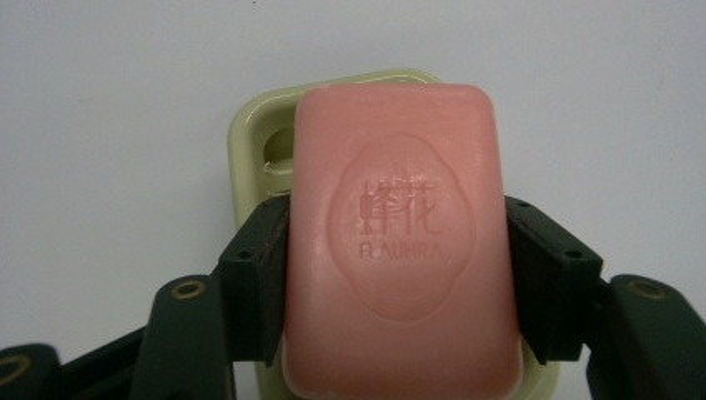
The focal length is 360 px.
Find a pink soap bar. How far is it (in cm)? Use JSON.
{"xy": [400, 320], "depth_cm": 7.5}
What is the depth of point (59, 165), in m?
0.15
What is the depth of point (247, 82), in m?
0.17
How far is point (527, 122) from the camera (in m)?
0.17
